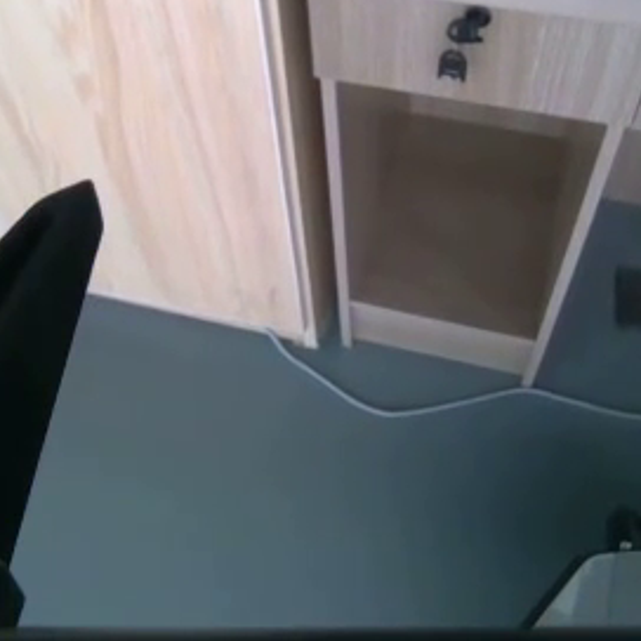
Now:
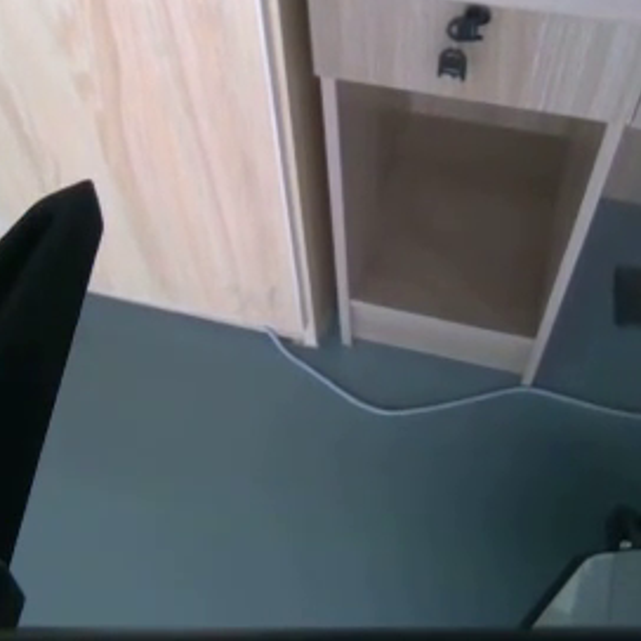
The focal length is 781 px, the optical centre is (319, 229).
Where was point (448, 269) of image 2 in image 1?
[449, 270]
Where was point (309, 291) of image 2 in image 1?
[309, 292]
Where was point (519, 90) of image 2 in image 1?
[519, 92]
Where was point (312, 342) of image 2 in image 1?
[312, 344]
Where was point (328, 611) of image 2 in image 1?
[329, 613]
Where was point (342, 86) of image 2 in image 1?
[342, 87]
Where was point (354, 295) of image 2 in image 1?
[354, 297]
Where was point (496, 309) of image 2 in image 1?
[497, 311]
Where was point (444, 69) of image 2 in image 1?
[444, 71]
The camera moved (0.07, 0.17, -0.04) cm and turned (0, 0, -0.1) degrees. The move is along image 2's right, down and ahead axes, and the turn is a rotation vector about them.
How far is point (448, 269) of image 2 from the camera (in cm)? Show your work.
In image 1: (449, 270)
Lens distortion: small
With the camera's turn undone = (449, 270) rotated by (0, 0, 0.1) degrees = (449, 270)
Parallax in x = 449 - 448 = 1 px, too small to triangulate
Estimated depth: about 103.4 cm
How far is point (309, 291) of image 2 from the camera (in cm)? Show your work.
In image 1: (309, 292)
Lens distortion: small
With the camera's turn undone = (309, 292) rotated by (0, 0, 0.1) degrees = (309, 292)
Parallax in y = 292 - 291 = 1 px, too small to triangulate
Estimated depth: about 96.1 cm
